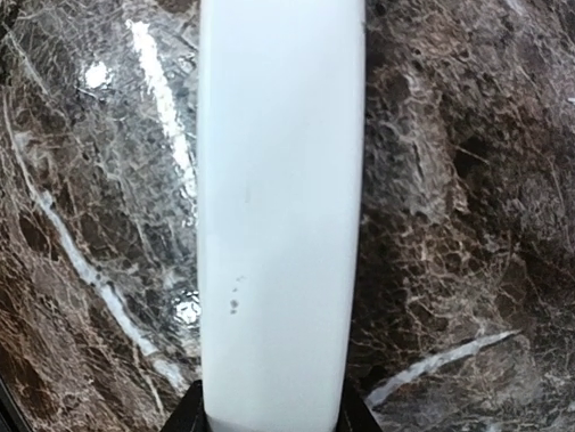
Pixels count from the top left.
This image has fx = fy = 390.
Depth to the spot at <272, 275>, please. 6.7 centimeters
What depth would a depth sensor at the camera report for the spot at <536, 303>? 8.7 centimeters
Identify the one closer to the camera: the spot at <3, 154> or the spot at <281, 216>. The spot at <281, 216>
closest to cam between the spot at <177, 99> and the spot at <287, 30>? The spot at <287, 30>
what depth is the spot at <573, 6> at 7.2 centimeters
